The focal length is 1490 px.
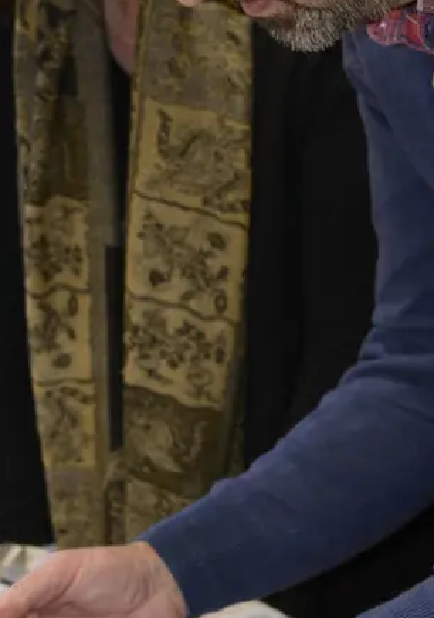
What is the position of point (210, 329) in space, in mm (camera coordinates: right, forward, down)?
(-7, 1530, 21)

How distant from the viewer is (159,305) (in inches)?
61.8

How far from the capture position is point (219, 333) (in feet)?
5.01

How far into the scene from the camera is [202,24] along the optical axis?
148cm

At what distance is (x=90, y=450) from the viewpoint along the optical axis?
1.69m

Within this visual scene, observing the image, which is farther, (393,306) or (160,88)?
(160,88)

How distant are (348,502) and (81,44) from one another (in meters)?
0.69

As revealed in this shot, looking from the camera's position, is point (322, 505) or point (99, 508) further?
point (99, 508)

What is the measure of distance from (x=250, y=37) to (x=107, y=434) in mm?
502

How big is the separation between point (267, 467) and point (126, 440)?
1.55 ft

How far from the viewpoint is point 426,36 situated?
977 mm

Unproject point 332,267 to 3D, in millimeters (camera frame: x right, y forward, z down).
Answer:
(109, 1407, -40)

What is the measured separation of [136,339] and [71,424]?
15cm

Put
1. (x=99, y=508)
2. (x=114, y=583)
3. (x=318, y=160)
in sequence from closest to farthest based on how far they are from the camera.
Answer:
(x=114, y=583) → (x=318, y=160) → (x=99, y=508)

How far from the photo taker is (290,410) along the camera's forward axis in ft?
4.95

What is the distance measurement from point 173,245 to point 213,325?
3.6 inches

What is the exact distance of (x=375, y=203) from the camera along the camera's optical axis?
1183 mm

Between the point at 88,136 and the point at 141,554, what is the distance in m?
0.65

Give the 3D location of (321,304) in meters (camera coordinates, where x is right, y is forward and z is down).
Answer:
(0.10, 1.43, 0.00)

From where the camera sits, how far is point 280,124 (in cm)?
144

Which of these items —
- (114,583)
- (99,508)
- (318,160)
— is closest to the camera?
(114,583)

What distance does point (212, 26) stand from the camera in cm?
147

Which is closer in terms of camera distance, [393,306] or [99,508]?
[393,306]
